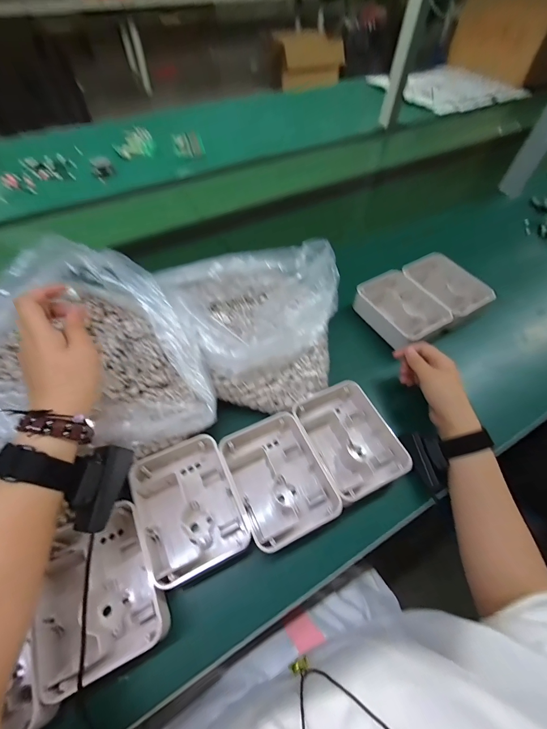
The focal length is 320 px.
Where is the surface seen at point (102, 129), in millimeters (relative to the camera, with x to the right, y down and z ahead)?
(-512, -705, 953)

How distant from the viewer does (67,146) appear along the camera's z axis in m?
0.854

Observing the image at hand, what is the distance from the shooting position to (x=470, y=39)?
1212mm

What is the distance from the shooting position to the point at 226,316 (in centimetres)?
48.0

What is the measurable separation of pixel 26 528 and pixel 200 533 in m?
0.163

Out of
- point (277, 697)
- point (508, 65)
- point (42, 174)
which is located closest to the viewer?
point (277, 697)

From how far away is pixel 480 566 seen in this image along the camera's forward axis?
34.9cm

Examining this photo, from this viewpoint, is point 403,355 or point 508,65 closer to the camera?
point 403,355

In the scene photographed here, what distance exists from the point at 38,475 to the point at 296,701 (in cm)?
25.2

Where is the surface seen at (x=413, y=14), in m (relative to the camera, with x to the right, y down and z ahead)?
(0.337, -0.844, 0.767)

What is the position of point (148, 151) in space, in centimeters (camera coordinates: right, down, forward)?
(-32.6, -55.4, 82.7)

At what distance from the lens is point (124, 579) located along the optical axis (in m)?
0.323

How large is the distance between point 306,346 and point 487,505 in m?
0.274

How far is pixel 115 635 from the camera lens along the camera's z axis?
293 millimetres

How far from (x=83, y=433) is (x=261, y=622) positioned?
276 millimetres

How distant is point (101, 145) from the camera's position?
0.855 metres

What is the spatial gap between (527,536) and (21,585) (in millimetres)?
469

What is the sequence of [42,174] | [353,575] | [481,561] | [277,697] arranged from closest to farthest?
[277,697] → [481,561] → [353,575] → [42,174]

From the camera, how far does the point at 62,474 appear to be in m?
0.260

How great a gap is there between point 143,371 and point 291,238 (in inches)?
22.68

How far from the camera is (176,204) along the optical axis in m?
0.791

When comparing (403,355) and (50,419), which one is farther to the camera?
(403,355)

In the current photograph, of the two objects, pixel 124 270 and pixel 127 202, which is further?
pixel 127 202
